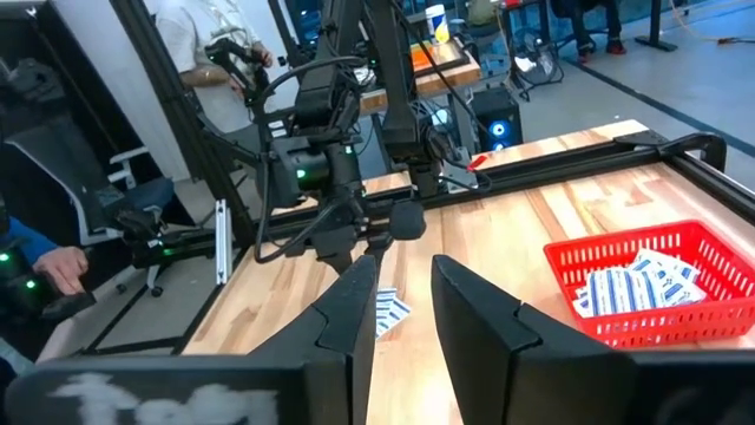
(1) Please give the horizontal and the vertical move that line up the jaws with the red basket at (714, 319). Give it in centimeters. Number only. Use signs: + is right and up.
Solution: (27.0, -13.9)
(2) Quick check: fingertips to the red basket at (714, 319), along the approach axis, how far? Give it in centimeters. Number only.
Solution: 16.7
